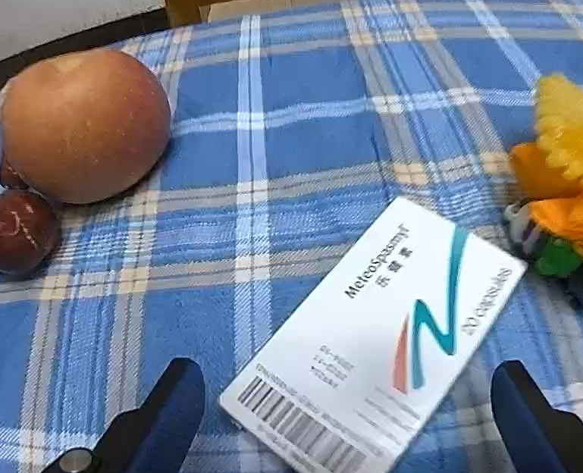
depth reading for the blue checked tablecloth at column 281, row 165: 7.8 in
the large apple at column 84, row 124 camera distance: 6.5 in
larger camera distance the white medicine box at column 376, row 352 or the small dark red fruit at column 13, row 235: the small dark red fruit
